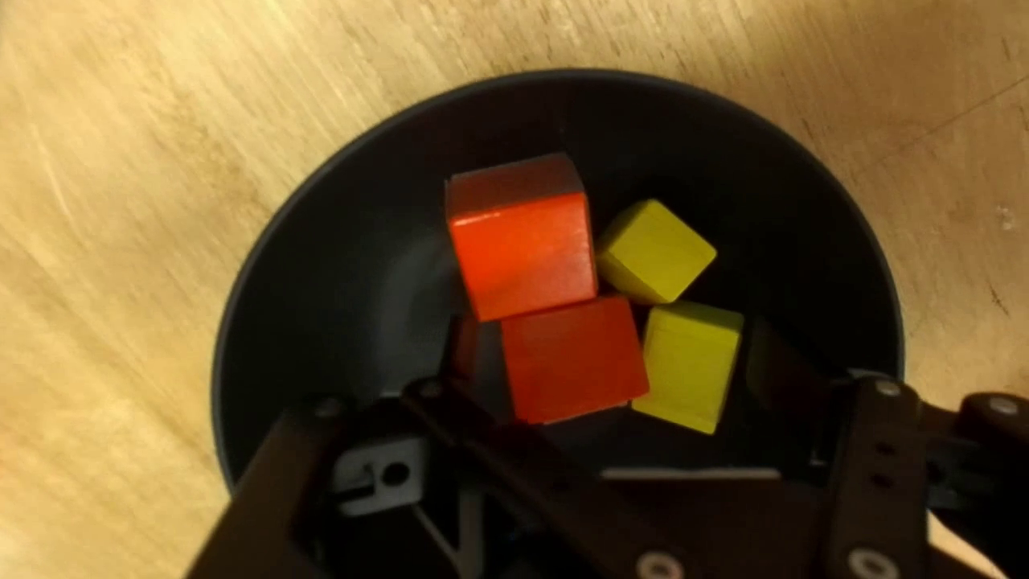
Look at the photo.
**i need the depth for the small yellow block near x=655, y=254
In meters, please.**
Approx. 0.177 m.

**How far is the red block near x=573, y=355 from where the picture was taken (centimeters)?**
Approx. 17.3 cm.

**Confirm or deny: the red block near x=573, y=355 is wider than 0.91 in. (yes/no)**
Yes.

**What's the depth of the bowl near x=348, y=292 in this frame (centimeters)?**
Approx. 17.3 cm.

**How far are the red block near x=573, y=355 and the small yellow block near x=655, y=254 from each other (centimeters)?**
Approx. 3.9 cm.

